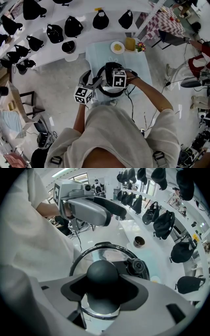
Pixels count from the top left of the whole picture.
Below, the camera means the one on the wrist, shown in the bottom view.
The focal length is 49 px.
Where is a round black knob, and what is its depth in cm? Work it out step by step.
Location: (100, 267)
Endpoints: (102, 259), (102, 284)
Span in pixels = 284 - 259 = 25 px
Physical span ≈ 5.0 cm
Distance from the camera = focal length × physical span / span in pixels = 49 × 5.0 / 25 = 9.8 cm
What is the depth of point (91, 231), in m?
1.49
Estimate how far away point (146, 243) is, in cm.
41.4
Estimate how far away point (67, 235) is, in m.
1.41
